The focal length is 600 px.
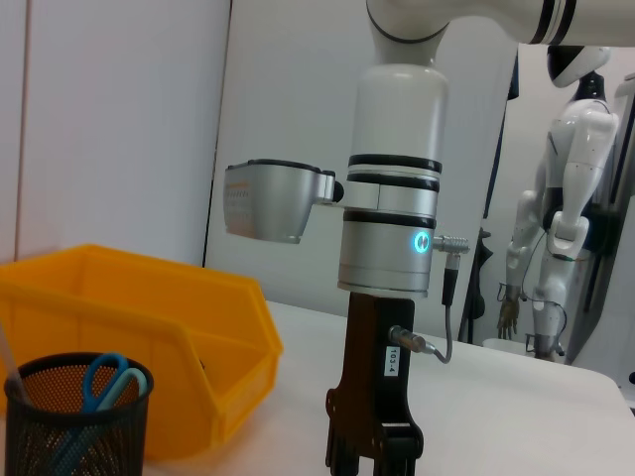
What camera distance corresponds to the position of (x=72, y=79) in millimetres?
570

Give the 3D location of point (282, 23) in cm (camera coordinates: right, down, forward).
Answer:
(-3.9, -29.8, 83.4)

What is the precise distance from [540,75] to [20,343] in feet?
7.879

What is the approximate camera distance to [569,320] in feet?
6.599

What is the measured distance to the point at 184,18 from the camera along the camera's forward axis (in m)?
0.736

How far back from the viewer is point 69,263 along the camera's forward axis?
570 millimetres

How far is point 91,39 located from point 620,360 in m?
1.878

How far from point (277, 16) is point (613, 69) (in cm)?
177.4

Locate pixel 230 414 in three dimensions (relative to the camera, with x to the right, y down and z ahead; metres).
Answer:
(-0.060, 0.130, 0.454)

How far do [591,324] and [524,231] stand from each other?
49.9cm

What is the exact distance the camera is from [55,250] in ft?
1.954

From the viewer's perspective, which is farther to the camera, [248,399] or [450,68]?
[450,68]

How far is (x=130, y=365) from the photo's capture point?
0.389 m

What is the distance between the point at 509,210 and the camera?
8.422ft

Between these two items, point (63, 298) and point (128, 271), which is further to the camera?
point (128, 271)

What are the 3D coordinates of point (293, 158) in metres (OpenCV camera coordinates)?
(-0.025, -0.119, 0.872)

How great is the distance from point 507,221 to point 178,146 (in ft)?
6.736

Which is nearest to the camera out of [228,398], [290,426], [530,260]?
[228,398]

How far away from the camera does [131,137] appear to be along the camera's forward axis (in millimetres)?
683

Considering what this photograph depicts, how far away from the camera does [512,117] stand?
2.511 meters

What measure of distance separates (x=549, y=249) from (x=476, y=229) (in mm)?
1198

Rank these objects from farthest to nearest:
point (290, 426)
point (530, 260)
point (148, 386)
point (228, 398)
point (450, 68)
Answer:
point (530, 260) → point (450, 68) → point (290, 426) → point (228, 398) → point (148, 386)
